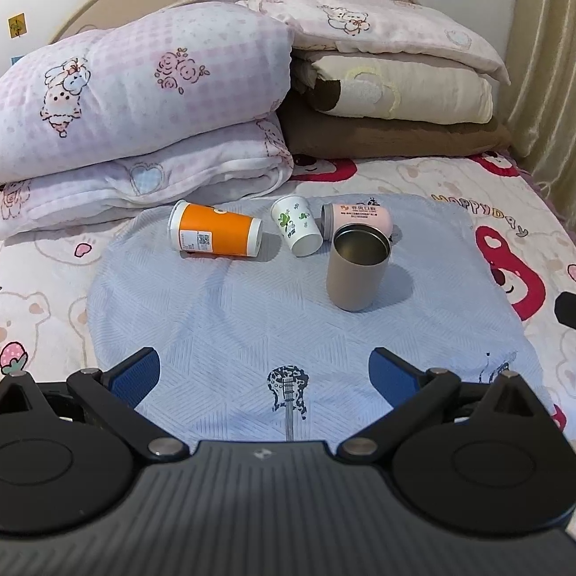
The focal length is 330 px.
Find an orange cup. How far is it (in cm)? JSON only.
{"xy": [196, 228], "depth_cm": 49.2}
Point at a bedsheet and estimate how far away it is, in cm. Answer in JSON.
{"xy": [26, 317], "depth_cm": 48.3}
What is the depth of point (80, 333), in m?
0.47
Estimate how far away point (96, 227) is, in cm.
62.4
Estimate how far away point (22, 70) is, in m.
0.43
